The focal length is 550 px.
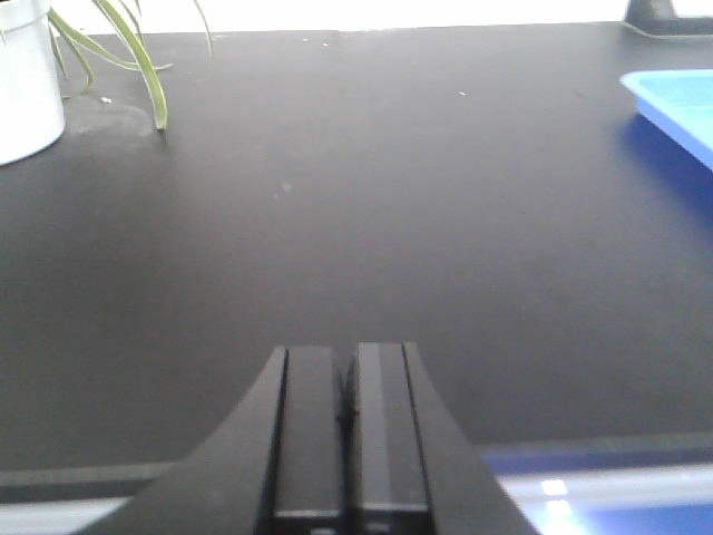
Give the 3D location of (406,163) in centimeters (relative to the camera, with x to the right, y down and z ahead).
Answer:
(5.4, -7.0, 48.2)

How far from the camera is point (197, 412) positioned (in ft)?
0.890

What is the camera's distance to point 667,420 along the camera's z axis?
26.3 cm

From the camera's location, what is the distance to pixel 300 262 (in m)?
0.368

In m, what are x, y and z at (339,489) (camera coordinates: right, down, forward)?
(-0.001, 0.035, 0.079)

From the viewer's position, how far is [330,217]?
41.3 cm

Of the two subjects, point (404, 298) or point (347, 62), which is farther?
point (347, 62)

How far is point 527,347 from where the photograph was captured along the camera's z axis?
0.995 feet

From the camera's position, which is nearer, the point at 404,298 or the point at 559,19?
the point at 404,298

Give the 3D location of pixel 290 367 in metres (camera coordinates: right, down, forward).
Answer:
(-0.011, 0.025, 0.110)

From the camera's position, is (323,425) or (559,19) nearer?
(323,425)

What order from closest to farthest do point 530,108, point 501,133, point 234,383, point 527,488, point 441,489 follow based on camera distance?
point 441,489, point 527,488, point 234,383, point 501,133, point 530,108

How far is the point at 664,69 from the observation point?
0.665 m

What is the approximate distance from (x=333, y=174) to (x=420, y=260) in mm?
135

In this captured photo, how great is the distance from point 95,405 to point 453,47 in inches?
25.47

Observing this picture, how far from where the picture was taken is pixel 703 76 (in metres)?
0.559

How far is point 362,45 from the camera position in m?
0.766

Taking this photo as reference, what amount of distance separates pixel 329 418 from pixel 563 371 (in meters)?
0.229

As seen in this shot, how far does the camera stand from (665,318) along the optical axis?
319 mm

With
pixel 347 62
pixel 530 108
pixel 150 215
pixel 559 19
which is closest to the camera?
pixel 150 215

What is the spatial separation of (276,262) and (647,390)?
226mm

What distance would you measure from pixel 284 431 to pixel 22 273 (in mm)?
338

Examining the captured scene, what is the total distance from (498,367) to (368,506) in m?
0.232
